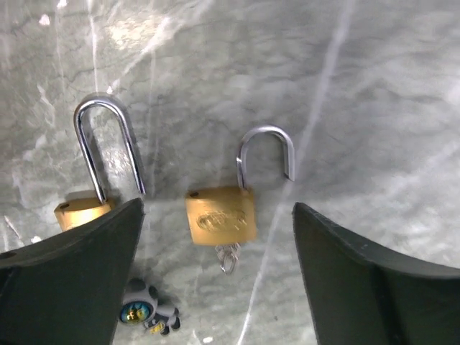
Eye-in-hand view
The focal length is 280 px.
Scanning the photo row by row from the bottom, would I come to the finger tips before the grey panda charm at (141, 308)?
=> no
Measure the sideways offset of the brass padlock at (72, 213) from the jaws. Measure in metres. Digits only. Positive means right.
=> -0.076
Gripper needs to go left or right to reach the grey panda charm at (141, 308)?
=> left
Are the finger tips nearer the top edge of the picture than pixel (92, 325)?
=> yes
